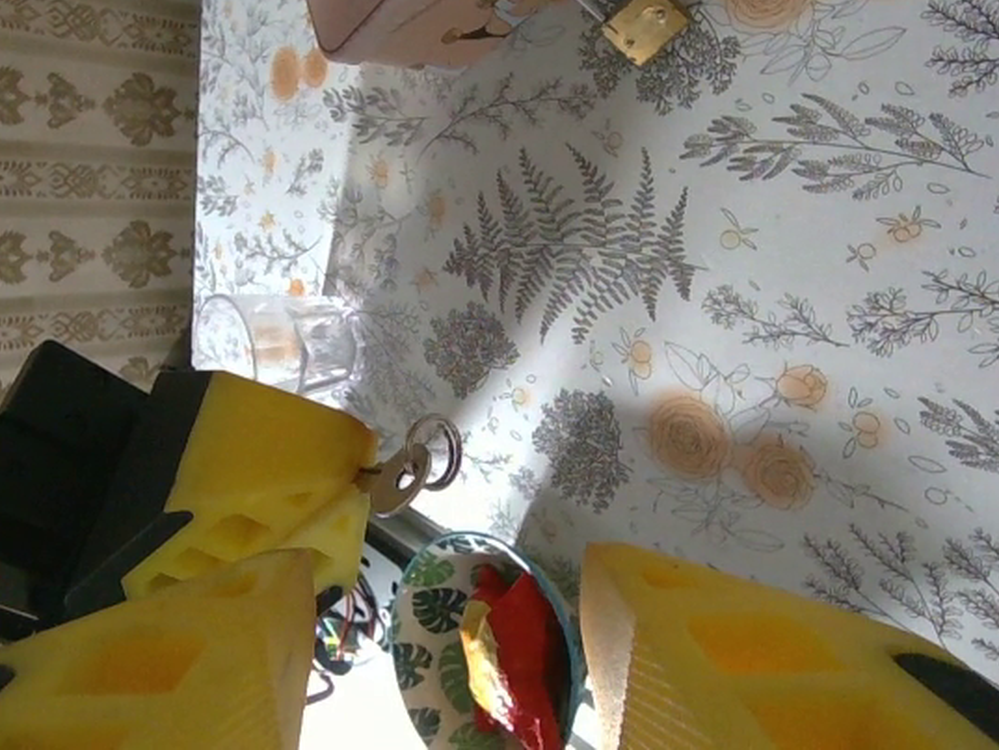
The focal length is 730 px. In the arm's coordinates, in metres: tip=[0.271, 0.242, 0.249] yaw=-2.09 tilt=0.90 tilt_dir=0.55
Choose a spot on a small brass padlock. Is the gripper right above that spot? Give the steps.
Small brass padlock: pixel (642, 23)
Spot straight below the gripper: (942, 374)
Error right in the image ~ -0.104 m
Error up in the image ~ 0.141 m
Image right, in the arm's axes = (cos(yaw), sin(yaw)) = (cos(-2.09), sin(-2.09)) = (-0.496, -0.868)
Image up, in the arm's axes = (-sin(yaw), cos(yaw)) = (0.868, -0.496)
Move = error right * image right + error up * image up = -0.104 * (-0.496, -0.868) + 0.141 * (0.868, -0.496) = (0.174, 0.020) m
Target = tip + move = (0.271, 0.242) + (0.174, 0.020) = (0.445, 0.262) m
Length of the move = sqrt(0.174**2 + 0.020**2) = 0.175 m
Lined up (within 0.02 m)? 0.175 >= 0.02, so no
